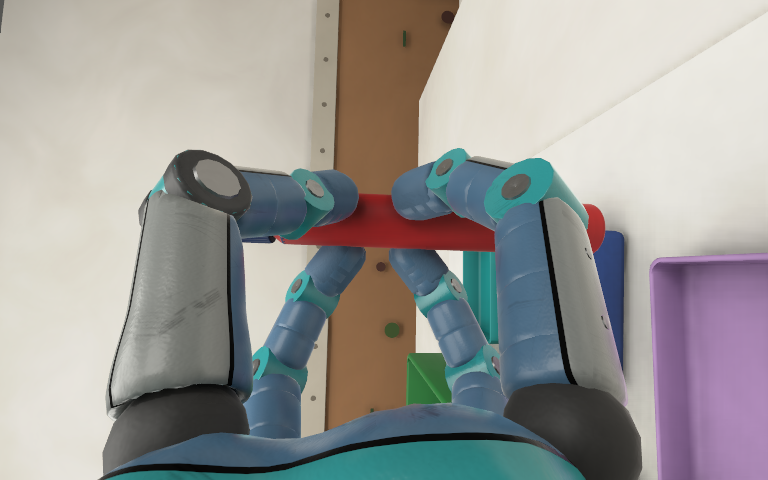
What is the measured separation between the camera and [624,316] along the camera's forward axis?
253 mm

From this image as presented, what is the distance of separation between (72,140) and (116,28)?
46.6cm

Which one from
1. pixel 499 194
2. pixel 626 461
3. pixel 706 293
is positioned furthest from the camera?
pixel 706 293

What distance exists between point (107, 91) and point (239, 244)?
1.765 metres

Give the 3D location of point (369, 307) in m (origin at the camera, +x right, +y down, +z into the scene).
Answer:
(-0.056, 0.262, 1.418)

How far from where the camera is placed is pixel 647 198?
237mm

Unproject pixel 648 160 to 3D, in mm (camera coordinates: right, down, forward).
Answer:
(171, -51, 237)

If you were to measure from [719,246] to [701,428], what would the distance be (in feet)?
0.315

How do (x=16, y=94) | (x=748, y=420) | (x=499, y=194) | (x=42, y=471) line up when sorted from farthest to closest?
(x=16, y=94)
(x=42, y=471)
(x=748, y=420)
(x=499, y=194)

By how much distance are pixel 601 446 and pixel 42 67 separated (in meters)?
1.978

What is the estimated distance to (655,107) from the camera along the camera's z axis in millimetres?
232

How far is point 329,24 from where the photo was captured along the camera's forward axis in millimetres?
1484

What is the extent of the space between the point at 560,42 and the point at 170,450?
0.425 m

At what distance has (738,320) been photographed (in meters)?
0.176

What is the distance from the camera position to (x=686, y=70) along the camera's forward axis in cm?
21.2

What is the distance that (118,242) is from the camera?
4.411ft

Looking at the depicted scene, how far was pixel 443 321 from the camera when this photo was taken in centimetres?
11.8

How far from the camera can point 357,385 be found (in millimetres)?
1388

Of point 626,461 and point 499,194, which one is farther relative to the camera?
point 499,194

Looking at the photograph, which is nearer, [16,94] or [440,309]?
[440,309]

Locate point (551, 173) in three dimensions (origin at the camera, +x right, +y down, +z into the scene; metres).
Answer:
(0.030, -0.012, 0.066)

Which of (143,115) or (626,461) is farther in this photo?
(143,115)

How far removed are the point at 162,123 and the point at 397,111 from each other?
0.911 meters
